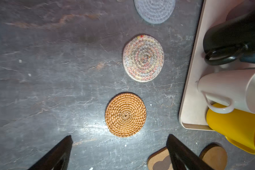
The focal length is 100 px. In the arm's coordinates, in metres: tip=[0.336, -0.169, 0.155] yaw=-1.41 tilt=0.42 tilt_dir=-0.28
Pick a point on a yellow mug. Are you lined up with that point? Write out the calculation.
Yellow mug: pixel (232, 130)
Spot straight below the gripper: (107, 101)
Offset right in the image ≈ 0.292 m
Offset up in the image ≈ -0.064 m
Image right, in the arm's axes = (cos(yaw), sin(yaw)) = (cos(-1.41), sin(-1.41)) = (0.160, -0.987)
Image up, in the arm's axes = (-sin(yaw), cos(yaw)) = (0.987, 0.160)
Move = offset right · image right + offset up · image up = 0.292 · (0.160, -0.987) + (-0.064) · (0.987, 0.160) = (-0.016, -0.298) m
Target = tip + move = (0.336, -0.169) + (-0.016, -0.298) = (0.320, -0.467) m
Distance to move = √((-0.016)² + (-0.298)²) = 0.298 m
Lined up (within 0.02 m)? 0.298 ≥ 0.02, so no
